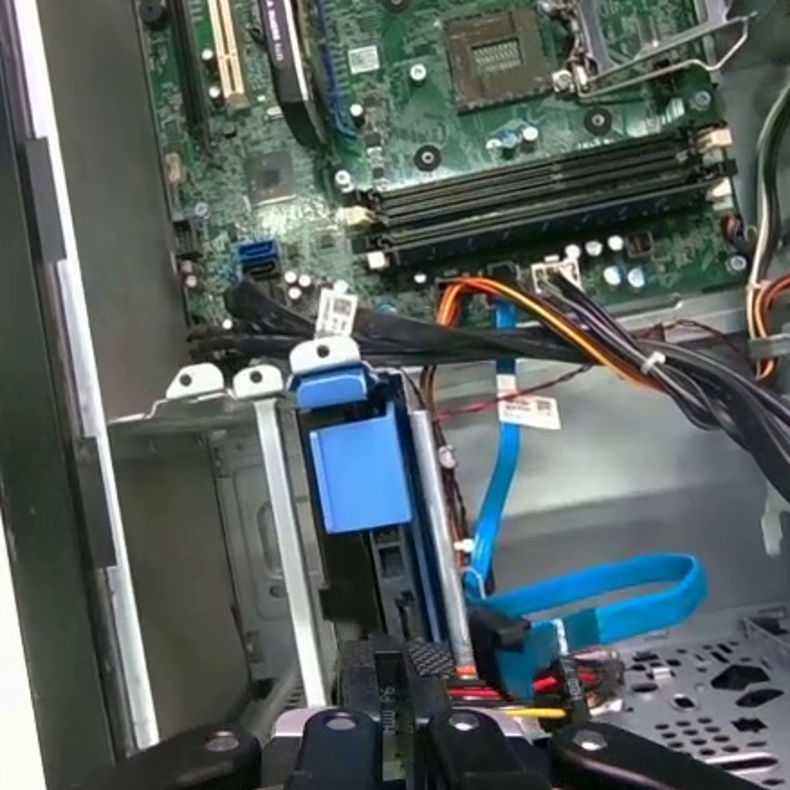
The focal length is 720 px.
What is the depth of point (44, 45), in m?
0.183
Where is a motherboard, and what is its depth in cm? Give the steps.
Location: (381, 128)
Endpoints: (160, 143), (721, 118)
Size in the image = sqrt((721 - 160)^2 + (143 - 118)^2) = 562 px
Actual size ≈ 24.9 cm
Depth = focal length * actual size / size in the image = 720 * 24.9 / 562 = 31.9 cm
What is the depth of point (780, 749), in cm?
21.2
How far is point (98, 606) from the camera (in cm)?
17.1
